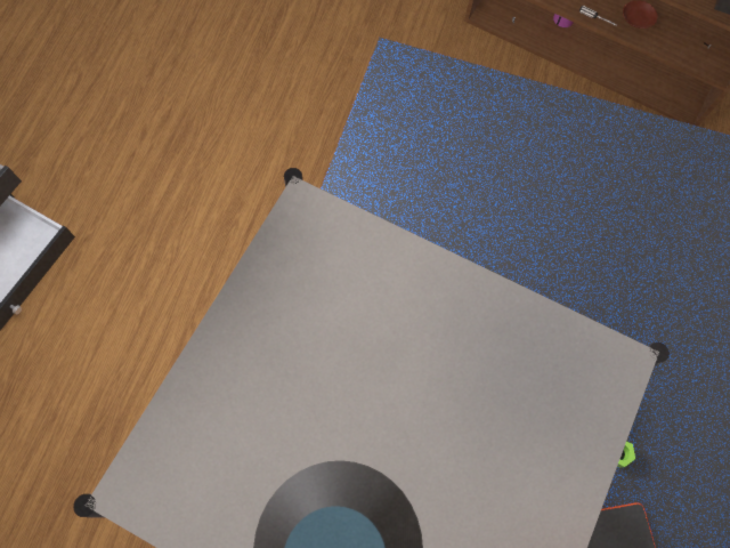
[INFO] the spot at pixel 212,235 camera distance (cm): 215
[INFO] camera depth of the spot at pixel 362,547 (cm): 20
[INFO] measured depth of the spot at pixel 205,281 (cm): 209
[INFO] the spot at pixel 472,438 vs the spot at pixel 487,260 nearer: spot at pixel 472,438
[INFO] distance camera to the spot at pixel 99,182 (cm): 220
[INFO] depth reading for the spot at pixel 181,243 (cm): 213
